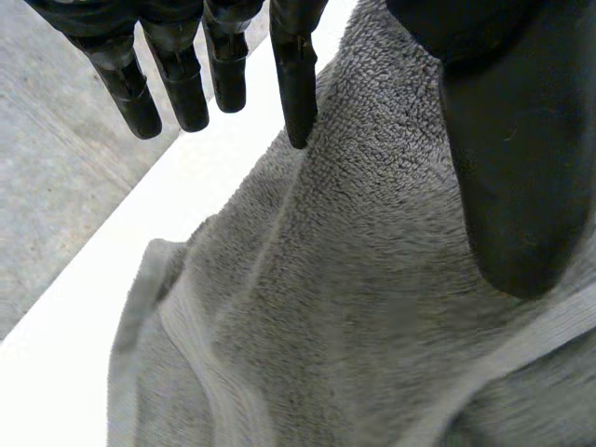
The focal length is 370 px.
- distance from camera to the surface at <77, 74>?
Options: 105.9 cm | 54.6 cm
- 54.6 cm
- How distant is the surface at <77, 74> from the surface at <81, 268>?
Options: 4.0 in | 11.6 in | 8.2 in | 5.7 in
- 11.6 in
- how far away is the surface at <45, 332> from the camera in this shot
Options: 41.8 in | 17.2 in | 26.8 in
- 17.2 in
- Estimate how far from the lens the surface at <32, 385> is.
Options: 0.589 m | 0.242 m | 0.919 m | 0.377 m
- 0.377 m
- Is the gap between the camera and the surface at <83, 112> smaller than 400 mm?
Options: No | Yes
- No
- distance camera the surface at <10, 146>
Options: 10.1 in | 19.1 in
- 19.1 in
